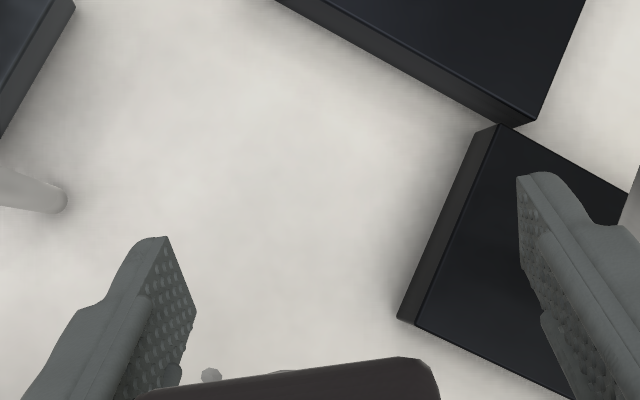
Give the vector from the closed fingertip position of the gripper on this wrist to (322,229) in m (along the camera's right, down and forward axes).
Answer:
(-0.005, 0.003, 0.153)

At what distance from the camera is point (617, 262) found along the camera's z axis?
10.6 cm

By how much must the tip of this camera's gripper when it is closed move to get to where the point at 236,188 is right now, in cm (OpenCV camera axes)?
(-5.2, -2.0, 14.5)

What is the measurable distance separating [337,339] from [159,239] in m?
0.176

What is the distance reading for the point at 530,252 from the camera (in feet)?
0.463

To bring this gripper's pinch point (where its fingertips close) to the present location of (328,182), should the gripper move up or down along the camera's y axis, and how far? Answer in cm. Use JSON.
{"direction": "up", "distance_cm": 2.3}

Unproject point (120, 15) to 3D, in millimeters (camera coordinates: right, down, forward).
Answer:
(-105, -97, 296)

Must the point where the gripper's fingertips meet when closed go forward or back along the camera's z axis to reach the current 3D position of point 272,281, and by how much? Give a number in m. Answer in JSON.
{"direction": "forward", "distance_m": 0.146}

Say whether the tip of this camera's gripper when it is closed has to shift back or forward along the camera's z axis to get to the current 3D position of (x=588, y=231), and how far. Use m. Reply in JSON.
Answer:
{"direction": "back", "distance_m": 0.041}

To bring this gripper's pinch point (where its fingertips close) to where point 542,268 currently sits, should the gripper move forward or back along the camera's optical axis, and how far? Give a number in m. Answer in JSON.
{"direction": "back", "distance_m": 0.024}

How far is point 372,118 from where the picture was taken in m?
0.322

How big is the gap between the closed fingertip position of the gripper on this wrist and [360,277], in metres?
0.160

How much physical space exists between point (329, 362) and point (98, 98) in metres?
0.186

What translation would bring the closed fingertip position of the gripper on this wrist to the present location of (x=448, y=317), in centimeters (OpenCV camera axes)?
(6.0, 4.7, 13.4)

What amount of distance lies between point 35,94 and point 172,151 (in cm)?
7.3

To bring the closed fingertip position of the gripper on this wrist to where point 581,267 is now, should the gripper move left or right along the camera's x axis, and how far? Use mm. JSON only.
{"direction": "right", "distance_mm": 44}

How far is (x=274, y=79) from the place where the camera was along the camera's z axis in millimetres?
311

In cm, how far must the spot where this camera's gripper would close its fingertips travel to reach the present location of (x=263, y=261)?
15.1

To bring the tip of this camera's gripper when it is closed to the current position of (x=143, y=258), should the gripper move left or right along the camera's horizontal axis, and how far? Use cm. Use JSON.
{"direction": "left", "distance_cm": 5.3}

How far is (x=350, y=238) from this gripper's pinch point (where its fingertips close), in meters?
0.157
